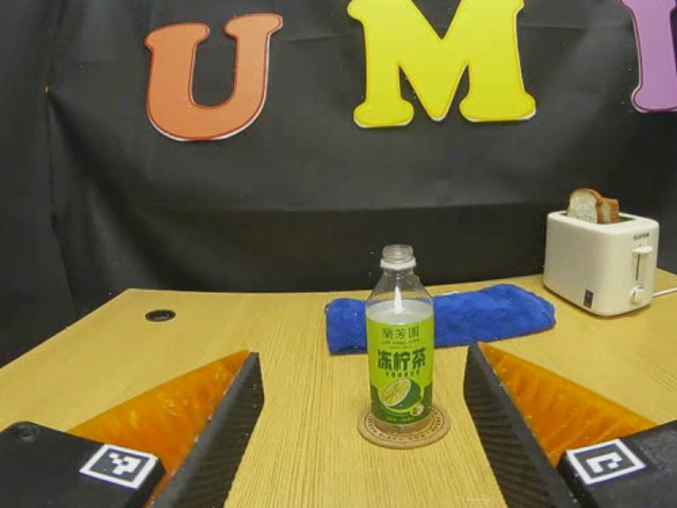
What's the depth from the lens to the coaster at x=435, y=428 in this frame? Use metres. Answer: 0.381 meters
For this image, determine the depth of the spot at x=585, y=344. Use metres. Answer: 0.499 meters
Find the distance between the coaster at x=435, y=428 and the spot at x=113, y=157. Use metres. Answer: 0.779 meters
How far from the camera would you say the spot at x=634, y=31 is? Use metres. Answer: 0.579 meters
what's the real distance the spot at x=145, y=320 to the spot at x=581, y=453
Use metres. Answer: 0.701 meters
